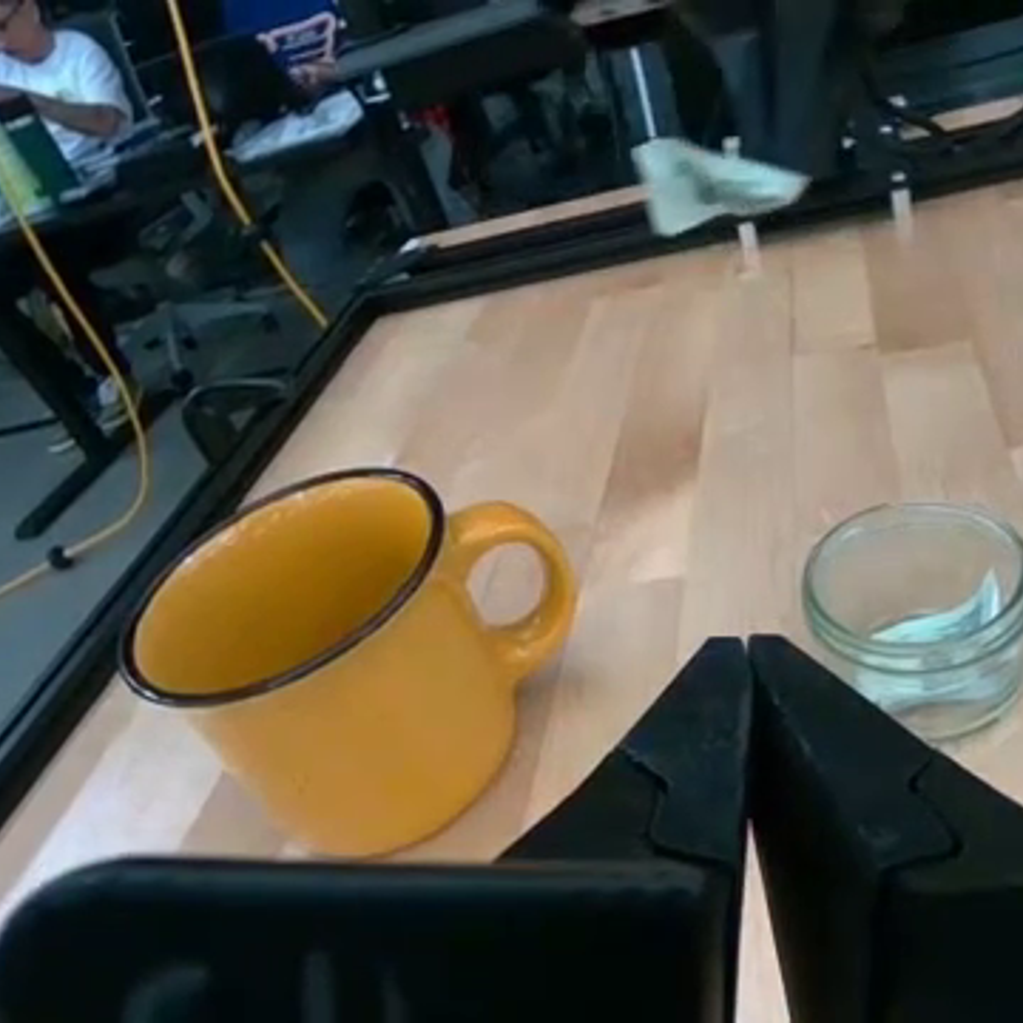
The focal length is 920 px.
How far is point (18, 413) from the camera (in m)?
3.620
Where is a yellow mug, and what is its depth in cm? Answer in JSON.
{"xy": [274, 640], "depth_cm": 34.8}
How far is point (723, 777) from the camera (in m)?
0.070
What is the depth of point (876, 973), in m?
0.062
